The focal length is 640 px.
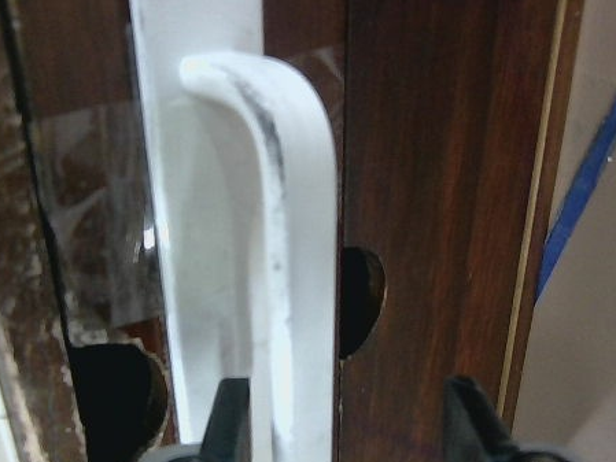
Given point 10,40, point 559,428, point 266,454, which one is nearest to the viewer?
point 10,40

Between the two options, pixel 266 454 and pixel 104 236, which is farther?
pixel 266 454

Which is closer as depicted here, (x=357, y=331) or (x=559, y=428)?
(x=357, y=331)

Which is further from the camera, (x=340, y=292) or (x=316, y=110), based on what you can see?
(x=340, y=292)

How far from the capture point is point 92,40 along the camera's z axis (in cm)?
11.6

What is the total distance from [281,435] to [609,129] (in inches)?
6.49

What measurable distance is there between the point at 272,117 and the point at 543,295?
0.194 metres

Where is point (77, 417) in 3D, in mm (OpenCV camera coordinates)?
(-50, 41, 138)

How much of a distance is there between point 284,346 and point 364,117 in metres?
0.071

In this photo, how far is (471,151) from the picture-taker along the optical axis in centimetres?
20.7

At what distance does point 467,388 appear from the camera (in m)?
0.141

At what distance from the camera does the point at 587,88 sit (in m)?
0.229

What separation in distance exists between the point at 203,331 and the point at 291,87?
0.062 metres

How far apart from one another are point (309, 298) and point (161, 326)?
0.041 meters

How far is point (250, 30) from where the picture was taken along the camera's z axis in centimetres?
13.3

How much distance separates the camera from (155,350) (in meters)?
0.146

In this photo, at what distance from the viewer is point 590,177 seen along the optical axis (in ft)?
0.779

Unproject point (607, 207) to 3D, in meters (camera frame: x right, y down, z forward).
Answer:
(0.109, -0.008, 0.236)

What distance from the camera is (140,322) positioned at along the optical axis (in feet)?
0.462

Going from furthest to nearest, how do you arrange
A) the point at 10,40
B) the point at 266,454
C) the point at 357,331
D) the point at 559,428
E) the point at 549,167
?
the point at 559,428 → the point at 549,167 → the point at 357,331 → the point at 266,454 → the point at 10,40

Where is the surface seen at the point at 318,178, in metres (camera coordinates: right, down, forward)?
(0.002, -0.009, 0.116)

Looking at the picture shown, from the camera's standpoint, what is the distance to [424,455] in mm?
251

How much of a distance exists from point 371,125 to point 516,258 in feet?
0.348
